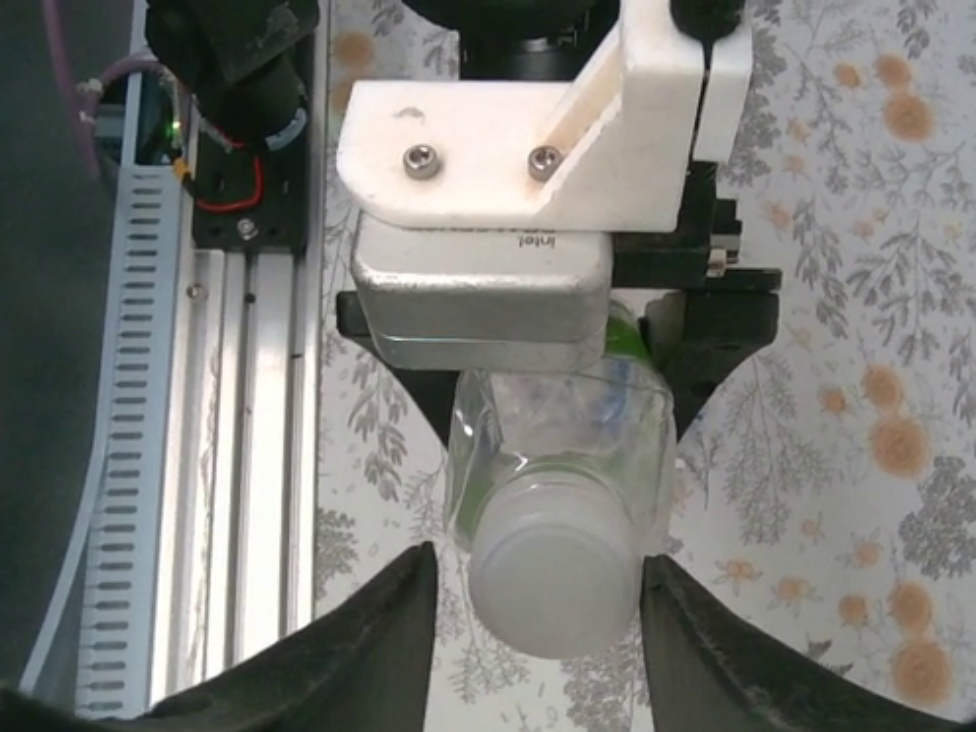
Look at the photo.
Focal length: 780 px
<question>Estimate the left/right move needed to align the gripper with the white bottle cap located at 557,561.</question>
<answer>Right by 4 mm</answer>
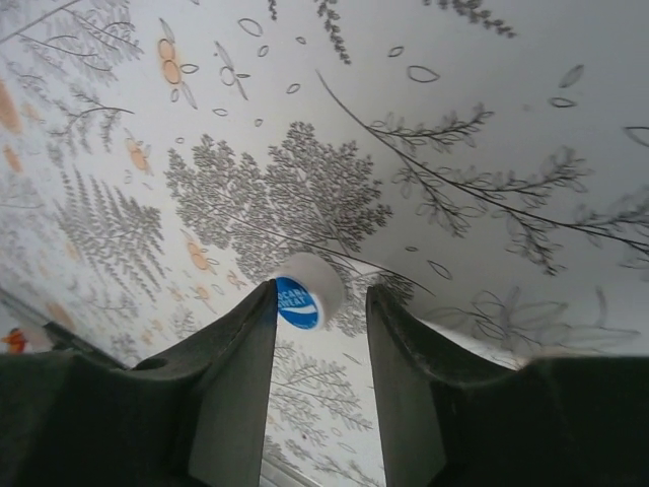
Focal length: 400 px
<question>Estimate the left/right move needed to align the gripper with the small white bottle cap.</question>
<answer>Left by 5 mm</answer>
